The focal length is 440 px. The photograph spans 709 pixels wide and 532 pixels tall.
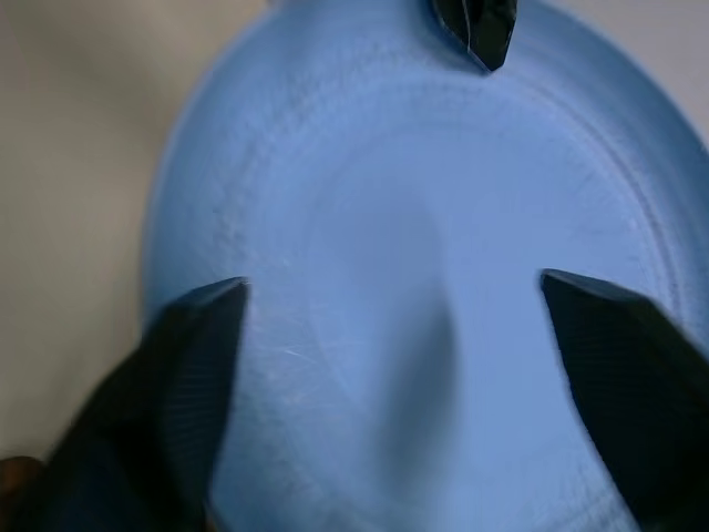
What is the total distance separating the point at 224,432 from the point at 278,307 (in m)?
0.04

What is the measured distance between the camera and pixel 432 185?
0.455 ft

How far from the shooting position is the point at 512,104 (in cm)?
15.9

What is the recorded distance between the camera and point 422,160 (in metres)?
0.14

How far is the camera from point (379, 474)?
0.365ft

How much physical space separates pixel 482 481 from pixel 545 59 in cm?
14.8

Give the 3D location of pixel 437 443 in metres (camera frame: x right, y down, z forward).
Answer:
(0.024, 0.048, 0.118)

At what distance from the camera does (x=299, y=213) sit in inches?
4.79

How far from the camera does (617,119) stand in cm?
16.7

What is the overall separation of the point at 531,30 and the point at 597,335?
130 millimetres

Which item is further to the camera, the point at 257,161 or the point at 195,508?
the point at 257,161

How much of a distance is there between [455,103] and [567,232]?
60mm

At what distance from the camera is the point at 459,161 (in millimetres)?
145

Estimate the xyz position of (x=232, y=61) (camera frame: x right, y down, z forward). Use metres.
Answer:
(-0.033, -0.058, 0.123)

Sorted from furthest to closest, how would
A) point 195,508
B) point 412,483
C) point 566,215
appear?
point 566,215 → point 412,483 → point 195,508

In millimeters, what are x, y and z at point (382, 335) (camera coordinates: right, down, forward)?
(9, 19, 120)

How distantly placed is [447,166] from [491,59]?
44 millimetres

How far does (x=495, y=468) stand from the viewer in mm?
119

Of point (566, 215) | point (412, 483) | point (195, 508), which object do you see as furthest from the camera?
point (566, 215)

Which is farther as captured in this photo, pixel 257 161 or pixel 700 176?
pixel 700 176

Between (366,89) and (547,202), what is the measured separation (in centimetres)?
7.5

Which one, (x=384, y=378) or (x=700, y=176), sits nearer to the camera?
(x=384, y=378)

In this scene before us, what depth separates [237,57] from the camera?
123mm
